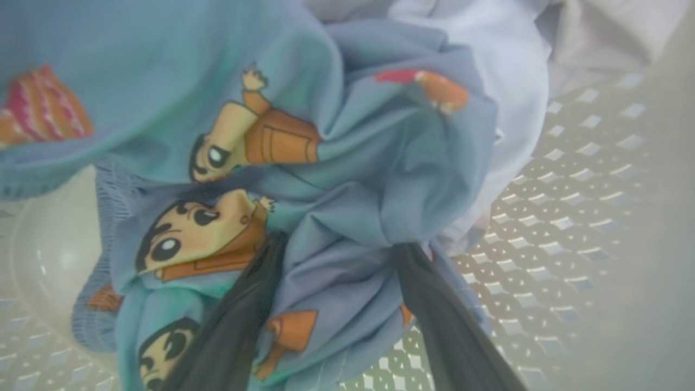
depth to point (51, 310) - 12 centimeters
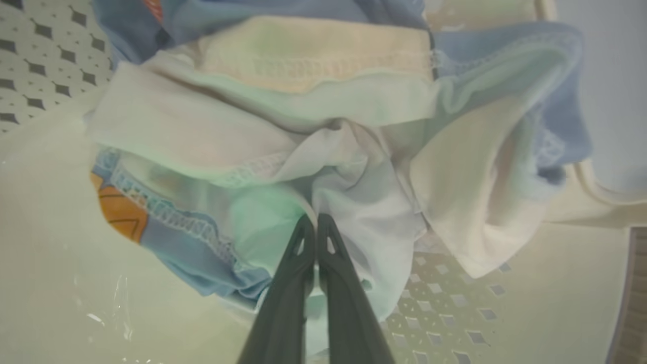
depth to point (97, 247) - 12 centimeters
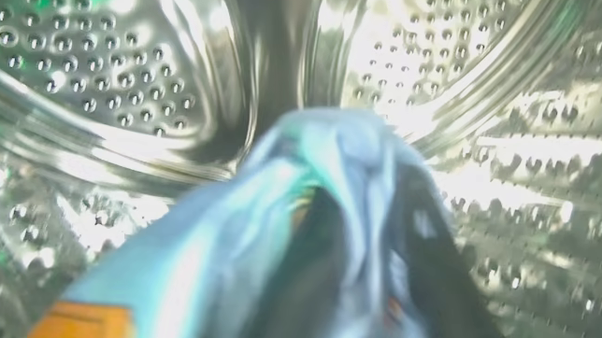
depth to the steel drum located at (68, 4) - 32 centimeters
